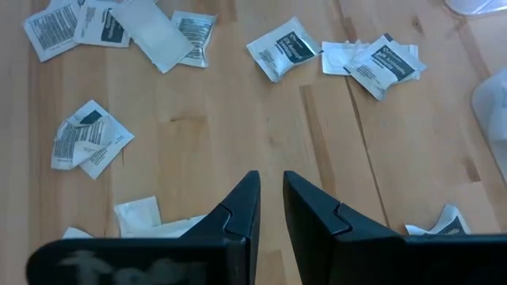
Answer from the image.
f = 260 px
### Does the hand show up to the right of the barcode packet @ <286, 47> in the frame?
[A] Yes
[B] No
[B] No

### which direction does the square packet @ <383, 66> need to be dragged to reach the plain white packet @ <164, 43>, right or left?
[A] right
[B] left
[B] left

